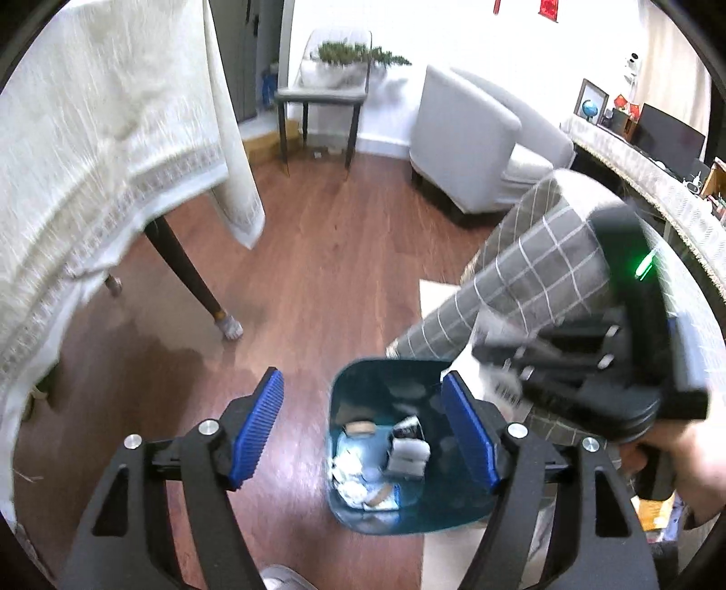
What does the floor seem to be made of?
It seems to be made of reddish-brown wood or wood-look planks.
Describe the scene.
A room with a reddish-brown floor has a dark teal bin holding some bits of rubbish, with a second black gripper held by a hand just above it. A pale cloth hangs over a table on the left, and a grey checked cover hangs down on the right. Further back are a light grey armchair, a chair with a green plant on it, and a desk with a dark screen.
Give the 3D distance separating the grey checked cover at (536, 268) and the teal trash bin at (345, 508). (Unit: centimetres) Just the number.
51.6
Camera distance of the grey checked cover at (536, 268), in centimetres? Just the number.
26.2
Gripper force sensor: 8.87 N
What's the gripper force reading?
The gripper force sensor reads 8.87 N.
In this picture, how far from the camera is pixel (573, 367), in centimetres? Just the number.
11.7
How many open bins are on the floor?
Just one.
